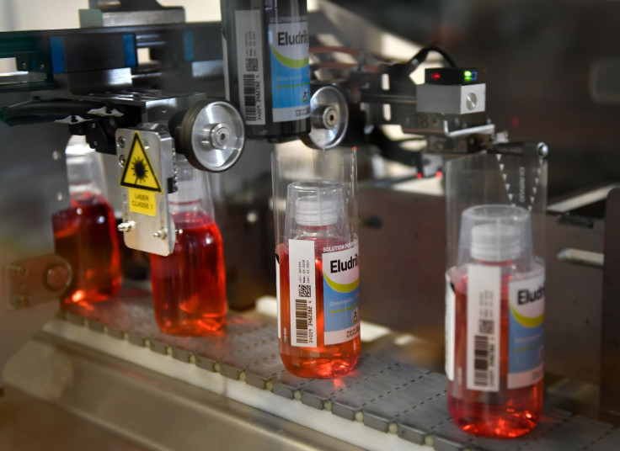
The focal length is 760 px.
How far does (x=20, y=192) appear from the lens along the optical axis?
1016 millimetres

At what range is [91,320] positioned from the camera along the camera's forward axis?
3.35ft

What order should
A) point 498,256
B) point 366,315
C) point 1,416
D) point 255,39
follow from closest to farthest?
point 498,256, point 255,39, point 1,416, point 366,315

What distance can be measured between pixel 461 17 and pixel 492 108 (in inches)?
6.7

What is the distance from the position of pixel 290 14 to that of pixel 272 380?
0.39 m

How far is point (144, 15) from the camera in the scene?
41.3 inches

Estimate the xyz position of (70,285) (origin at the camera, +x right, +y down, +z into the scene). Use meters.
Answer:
(-0.34, 0.09, 1.07)

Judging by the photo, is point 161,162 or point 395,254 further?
point 395,254

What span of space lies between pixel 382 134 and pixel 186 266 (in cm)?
36

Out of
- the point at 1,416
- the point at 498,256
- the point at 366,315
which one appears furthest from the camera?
the point at 366,315

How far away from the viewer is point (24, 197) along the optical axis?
102 centimetres

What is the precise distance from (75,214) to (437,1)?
71 cm

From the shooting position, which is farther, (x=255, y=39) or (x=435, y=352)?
(x=435, y=352)

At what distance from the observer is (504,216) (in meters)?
0.68

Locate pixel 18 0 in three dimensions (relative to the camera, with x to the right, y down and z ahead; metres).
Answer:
(-0.37, -0.29, 0.96)

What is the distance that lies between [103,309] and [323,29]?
61 cm

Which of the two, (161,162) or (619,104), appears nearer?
(161,162)

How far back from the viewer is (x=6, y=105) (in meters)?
0.90

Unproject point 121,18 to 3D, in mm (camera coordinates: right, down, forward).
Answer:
(-254, -279, 1021)

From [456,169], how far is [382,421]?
25 cm

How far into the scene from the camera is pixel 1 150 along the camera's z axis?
98cm

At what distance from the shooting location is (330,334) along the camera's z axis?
790 millimetres

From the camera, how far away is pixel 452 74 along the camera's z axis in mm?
823
